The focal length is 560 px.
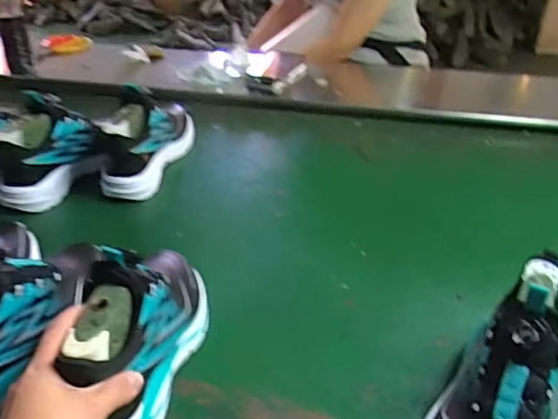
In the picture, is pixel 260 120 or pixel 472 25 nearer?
pixel 260 120

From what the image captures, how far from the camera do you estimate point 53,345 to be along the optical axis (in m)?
0.421

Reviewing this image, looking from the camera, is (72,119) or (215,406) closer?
(215,406)

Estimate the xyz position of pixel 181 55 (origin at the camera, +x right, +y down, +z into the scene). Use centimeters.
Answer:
(-20.6, -32.6, 117.5)

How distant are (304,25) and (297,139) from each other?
0.382 m

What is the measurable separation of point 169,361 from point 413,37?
38.58 inches

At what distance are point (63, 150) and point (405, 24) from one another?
2.583 ft

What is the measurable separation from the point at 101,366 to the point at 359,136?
0.655m

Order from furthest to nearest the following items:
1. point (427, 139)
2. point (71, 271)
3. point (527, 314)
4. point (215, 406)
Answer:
point (427, 139) → point (71, 271) → point (215, 406) → point (527, 314)

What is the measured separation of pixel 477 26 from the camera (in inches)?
101.00

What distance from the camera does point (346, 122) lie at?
99.6cm

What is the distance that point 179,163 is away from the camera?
88.4 cm

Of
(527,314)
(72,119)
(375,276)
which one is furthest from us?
(72,119)

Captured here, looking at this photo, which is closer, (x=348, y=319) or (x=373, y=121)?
(x=348, y=319)

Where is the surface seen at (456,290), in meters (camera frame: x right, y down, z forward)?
(0.209, 0.096, 0.659)

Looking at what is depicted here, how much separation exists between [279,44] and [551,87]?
589mm

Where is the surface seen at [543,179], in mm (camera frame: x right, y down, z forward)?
(400, -46, 850)

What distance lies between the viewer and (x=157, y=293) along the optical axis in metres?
0.518

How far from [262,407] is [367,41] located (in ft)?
3.048

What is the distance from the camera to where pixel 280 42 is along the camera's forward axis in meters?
1.271

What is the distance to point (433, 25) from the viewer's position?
2.604 m

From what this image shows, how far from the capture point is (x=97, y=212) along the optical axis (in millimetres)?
839

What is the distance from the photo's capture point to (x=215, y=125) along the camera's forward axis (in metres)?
0.973
